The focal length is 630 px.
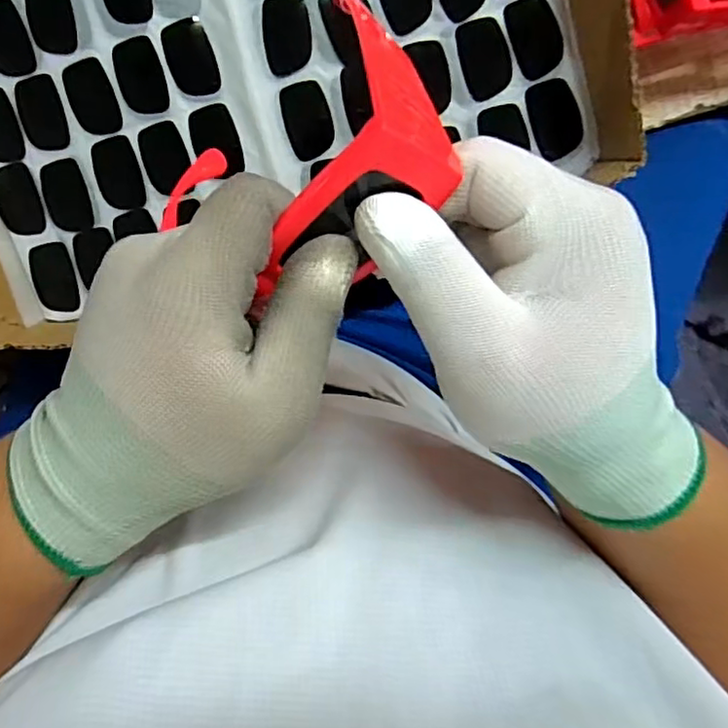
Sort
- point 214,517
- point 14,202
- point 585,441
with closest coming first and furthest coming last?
point 585,441
point 214,517
point 14,202

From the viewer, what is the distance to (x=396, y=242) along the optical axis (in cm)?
19.3

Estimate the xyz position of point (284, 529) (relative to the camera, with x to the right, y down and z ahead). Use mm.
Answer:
(-35, 63, 267)

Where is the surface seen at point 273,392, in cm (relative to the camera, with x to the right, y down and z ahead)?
(-2.9, 0.7, 19.5)

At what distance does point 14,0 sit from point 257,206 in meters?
0.31

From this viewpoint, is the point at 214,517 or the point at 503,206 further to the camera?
the point at 214,517

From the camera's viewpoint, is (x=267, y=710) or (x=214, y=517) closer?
(x=267, y=710)

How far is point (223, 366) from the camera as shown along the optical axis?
0.19m

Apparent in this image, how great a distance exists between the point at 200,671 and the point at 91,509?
6.5 centimetres

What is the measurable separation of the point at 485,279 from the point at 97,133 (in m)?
0.31

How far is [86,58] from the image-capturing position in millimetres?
361

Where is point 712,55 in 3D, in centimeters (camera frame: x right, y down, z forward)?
(22.1, -20.4, 42.5)

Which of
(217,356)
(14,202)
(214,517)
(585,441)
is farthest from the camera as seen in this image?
(14,202)

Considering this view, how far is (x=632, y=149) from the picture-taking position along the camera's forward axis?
37.0 centimetres

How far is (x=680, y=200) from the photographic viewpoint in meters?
0.48

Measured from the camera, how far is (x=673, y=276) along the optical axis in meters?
0.50

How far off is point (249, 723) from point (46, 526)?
0.292 ft

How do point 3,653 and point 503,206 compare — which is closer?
point 503,206

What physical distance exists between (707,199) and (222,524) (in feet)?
1.34

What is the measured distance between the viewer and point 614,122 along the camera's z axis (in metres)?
0.38

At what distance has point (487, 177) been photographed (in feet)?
0.64

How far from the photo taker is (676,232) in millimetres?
486

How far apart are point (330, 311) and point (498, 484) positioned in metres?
0.14
